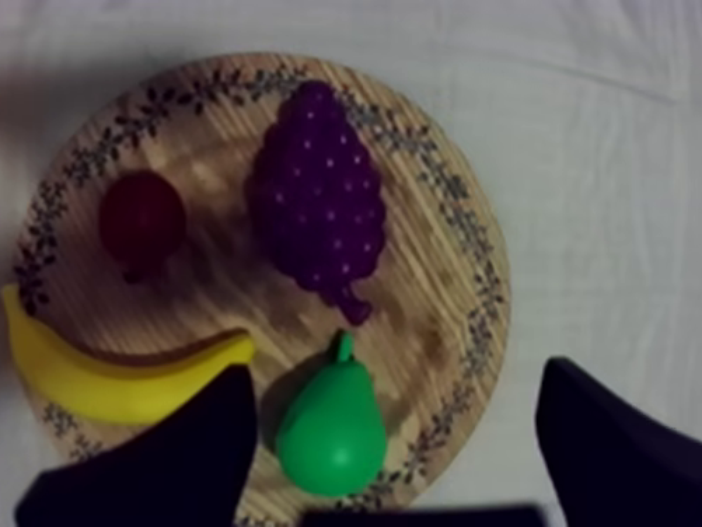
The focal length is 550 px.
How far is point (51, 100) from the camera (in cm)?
27.0
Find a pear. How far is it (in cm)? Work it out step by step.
Position in the image: (331, 435)
Endpoints: (300, 393), (384, 456)
Apparent size = sqrt((384 - 300)^2 + (456 - 393)^2) = 105 px
Physical size ≈ 6.1 cm
Depth = focal length * physical size / apparent size = 550 * 6.1 / 105 = 32.0 cm
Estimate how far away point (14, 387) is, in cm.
27.8
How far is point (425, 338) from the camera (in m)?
0.360
